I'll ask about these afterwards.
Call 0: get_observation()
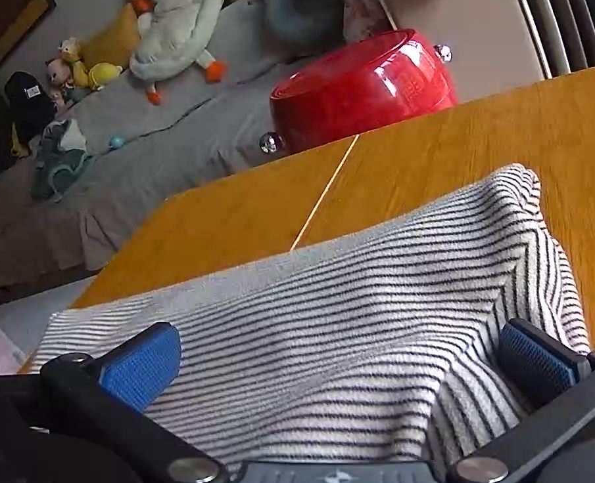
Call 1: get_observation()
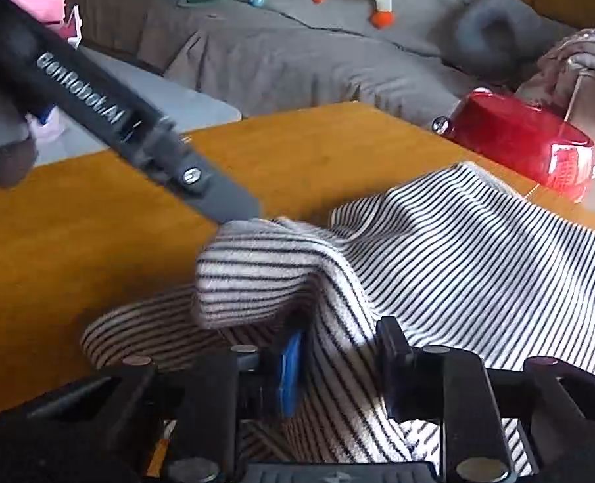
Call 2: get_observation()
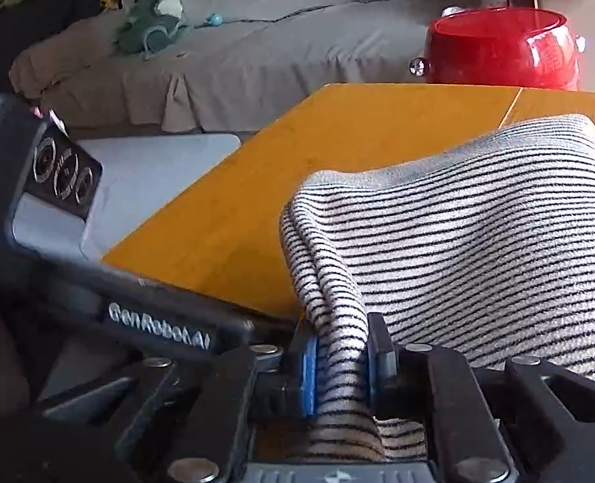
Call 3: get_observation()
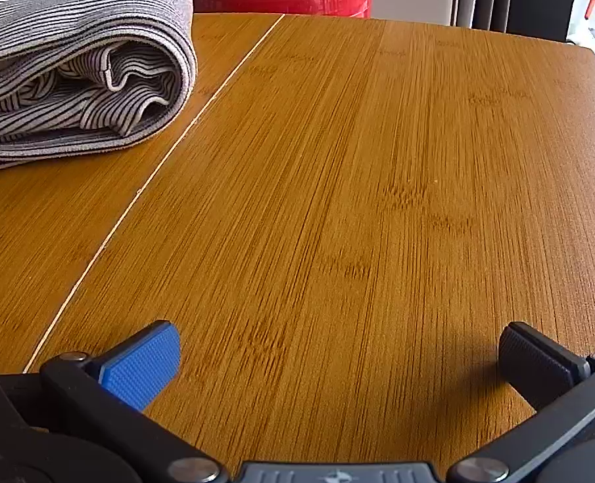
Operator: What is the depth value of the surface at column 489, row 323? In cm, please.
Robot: 16.2 cm from the camera.
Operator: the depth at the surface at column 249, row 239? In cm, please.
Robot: 20.1 cm from the camera.
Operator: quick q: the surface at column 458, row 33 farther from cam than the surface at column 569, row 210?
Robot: Yes.
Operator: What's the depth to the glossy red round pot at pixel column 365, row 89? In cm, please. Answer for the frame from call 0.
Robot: Roughly 58.5 cm from the viewpoint.
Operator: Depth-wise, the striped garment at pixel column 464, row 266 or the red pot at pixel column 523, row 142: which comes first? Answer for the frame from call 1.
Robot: The striped garment is in front.
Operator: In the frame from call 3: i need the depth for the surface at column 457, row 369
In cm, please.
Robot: I'd estimate 15.1 cm.
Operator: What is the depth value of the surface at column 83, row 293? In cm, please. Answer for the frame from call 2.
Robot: It's roughly 16.6 cm from the lens.
